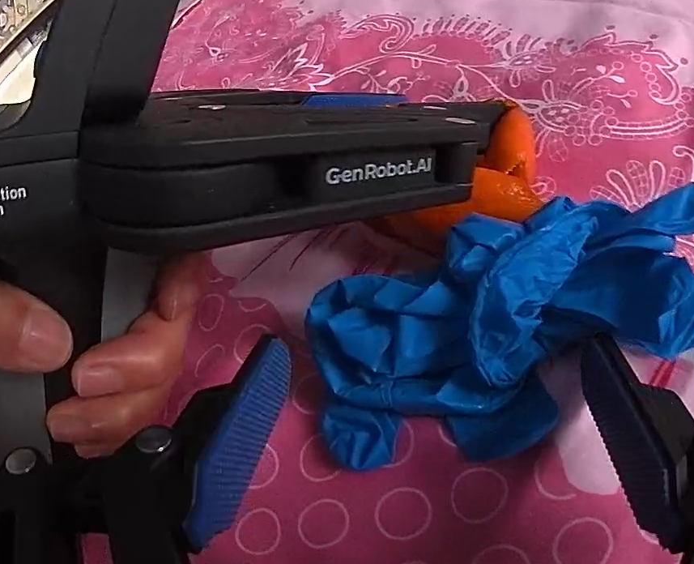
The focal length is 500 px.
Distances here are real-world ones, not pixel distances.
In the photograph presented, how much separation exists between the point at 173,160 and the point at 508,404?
0.094 meters

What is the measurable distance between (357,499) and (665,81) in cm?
18.9

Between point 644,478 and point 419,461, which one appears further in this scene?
point 419,461

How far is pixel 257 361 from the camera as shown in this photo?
0.110 meters

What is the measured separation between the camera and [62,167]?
79 millimetres

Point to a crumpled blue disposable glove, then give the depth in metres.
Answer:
[504,307], 0.106 metres

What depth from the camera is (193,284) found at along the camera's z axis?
12.9 centimetres

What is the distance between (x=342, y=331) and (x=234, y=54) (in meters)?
0.251

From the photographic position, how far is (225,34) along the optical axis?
32.6 cm

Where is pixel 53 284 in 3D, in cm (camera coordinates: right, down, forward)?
(-7.3, 0.3, 10.7)

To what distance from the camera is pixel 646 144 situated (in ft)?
0.487

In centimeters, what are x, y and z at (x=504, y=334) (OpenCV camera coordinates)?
(3.5, 1.2, 10.8)

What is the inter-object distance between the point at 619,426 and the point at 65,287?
0.420 ft

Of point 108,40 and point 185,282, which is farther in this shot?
point 185,282

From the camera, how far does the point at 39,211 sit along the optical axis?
7.9cm

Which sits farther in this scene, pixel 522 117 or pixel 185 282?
pixel 522 117

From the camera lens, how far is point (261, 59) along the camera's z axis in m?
0.284

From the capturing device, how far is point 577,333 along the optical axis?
0.367ft
